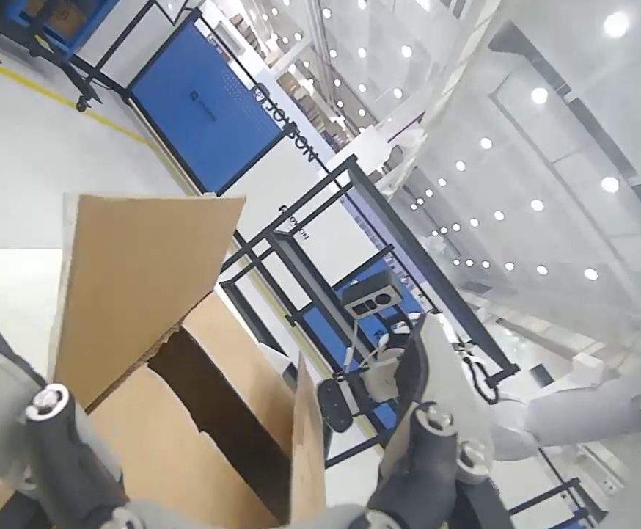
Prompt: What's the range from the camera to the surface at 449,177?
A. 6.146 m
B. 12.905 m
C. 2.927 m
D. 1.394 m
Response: A.

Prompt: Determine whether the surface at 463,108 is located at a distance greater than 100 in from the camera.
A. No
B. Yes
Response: B.

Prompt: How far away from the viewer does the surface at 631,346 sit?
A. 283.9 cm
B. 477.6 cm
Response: B.

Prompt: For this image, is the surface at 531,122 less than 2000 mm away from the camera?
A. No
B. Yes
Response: A.

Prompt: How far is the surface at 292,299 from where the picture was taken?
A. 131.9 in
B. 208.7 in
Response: A.

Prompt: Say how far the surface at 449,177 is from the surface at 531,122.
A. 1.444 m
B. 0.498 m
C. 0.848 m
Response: A.

